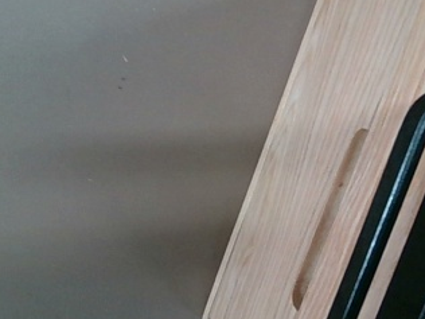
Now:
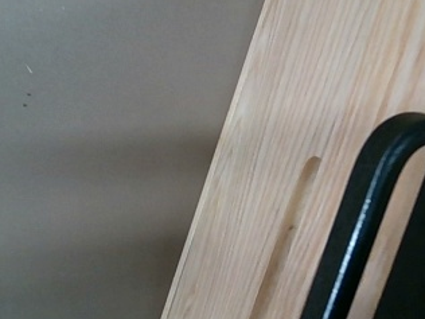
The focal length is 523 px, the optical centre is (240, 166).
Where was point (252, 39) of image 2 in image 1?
[303, 37]
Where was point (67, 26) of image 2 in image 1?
[157, 24]
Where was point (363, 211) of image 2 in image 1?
[409, 151]
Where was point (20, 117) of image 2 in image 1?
[116, 97]
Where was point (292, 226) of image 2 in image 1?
[342, 184]
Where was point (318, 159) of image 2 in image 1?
[365, 130]
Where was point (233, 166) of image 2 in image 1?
[288, 141]
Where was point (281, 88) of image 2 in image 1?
[332, 77]
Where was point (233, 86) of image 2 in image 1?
[286, 76]
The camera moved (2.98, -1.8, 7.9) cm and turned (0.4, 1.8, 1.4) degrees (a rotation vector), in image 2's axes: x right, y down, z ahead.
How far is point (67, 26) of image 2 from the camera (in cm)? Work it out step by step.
Same point in image 1: (157, 24)
Lens distortion: small
Corrected for the turn = (157, 24) rotated by (-0.4, -1.8, -1.4) degrees = (137, 29)
Shift in x = 137 - 67 = 70 px
Pixels from centre = 137 - 240 = -103 px
Depth = (focal length * move right - pixels from centre * move ahead) / shift = (523 * 2.98 - (-103) * 7.9) / 70 = (1558.54 - (-813.7)) / 70 = 2372.24 / 70 = 33.9 cm
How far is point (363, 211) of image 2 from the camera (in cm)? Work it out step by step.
Same point in image 1: (409, 151)
Lens distortion: small
Corrected for the turn = (409, 151) rotated by (-0.4, -1.8, -1.4) degrees = (391, 151)
Shift in y = 151 - 211 = -60 px
Pixels from centre = 151 - 166 = -15 px
Depth = (focal length * move down - pixels from centre * move ahead) / shift = (523 * (-1.8) - (-15) * 7.9) / (-60) = (-941.4 - (-118.5)) / (-60) = -822.9 / (-60) = 13.7 cm
